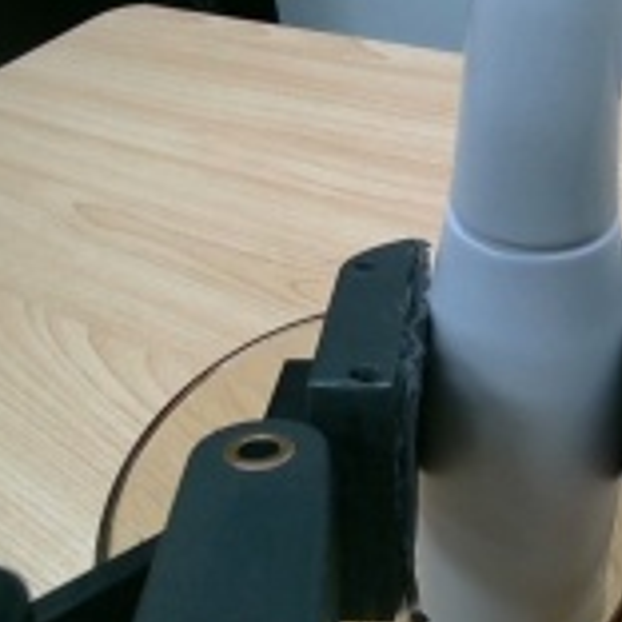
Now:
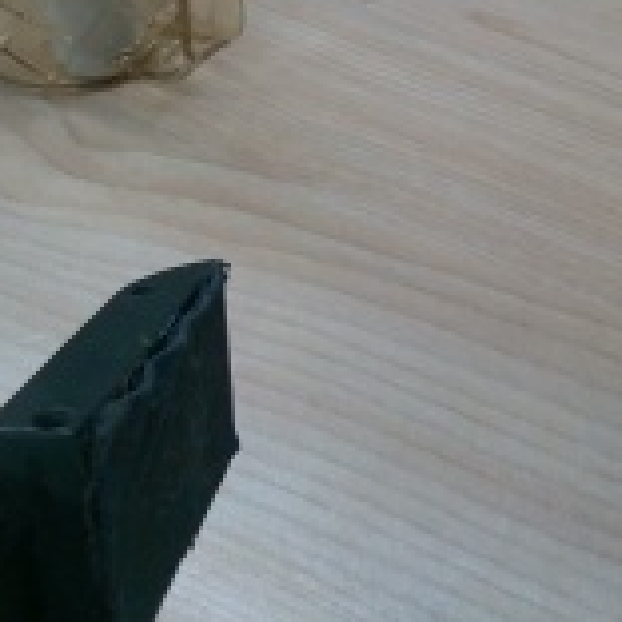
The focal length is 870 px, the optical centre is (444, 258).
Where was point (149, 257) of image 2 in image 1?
out of view
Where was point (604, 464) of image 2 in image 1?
out of view
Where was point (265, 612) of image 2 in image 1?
out of view
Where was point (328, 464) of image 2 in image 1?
out of view
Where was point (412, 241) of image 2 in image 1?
out of view
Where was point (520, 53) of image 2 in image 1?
out of view
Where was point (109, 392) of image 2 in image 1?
on the gripper
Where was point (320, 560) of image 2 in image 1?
out of view
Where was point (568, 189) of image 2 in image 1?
out of view
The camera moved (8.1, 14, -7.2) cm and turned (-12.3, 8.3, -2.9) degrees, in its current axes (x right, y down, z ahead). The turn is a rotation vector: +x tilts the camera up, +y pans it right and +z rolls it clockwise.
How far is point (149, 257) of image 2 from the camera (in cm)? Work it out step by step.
Match in image 1: out of view, so can't triangulate
Depth by eye ≈ 21.6 cm
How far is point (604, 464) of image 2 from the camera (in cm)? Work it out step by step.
Match in image 1: out of view, so can't triangulate
Depth by eye ≈ 18.5 cm
